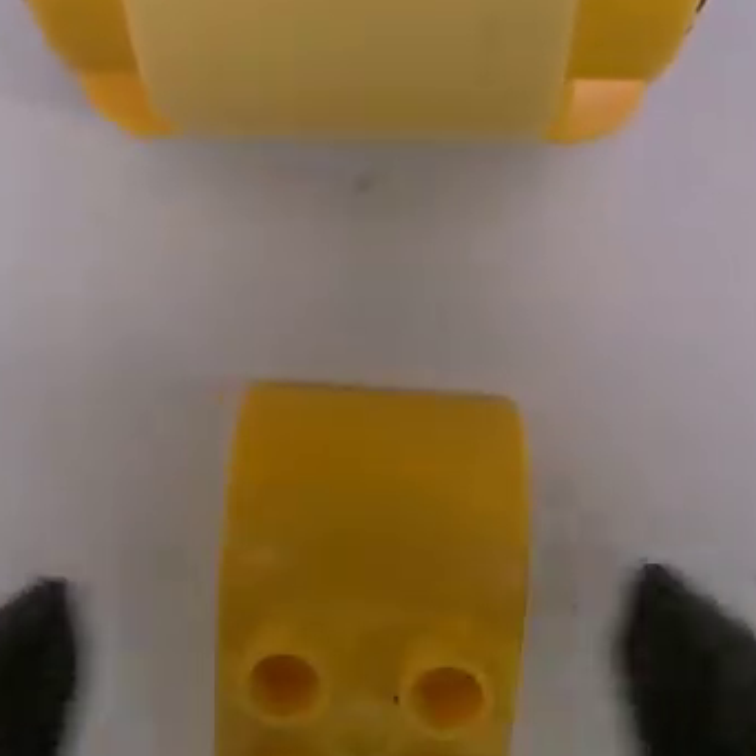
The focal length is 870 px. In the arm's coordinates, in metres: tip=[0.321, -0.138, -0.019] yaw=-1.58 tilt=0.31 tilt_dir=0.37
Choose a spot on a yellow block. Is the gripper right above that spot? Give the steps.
Yellow block: pixel (370, 624)
Going straight down, the gripper lands at: (352, 619)
Error right in the image ≈ 0.003 m
Error up in the image ≈ 0.006 m
Image right, in the arm's axes = (cos(yaw), sin(yaw)) = (cos(-1.58), sin(-1.58)) = (-0.009, -1.000)
Image up, in the arm's axes = (-sin(yaw), cos(yaw)) = (1.000, -0.009)
Move = error right × image right + error up × image up = 0.003 × (-0.009, -1.000) + 0.006 × (1.000, -0.009) = (0.006, -0.003) m
Goal = tip + move = (0.321, -0.138) + (0.006, -0.003) = (0.327, -0.141) m
Distance to move = √(0.006² + (-0.003)²) = 0.007 m
Lined up (within 0.02 m)? 0.007 < 0.02, so yes
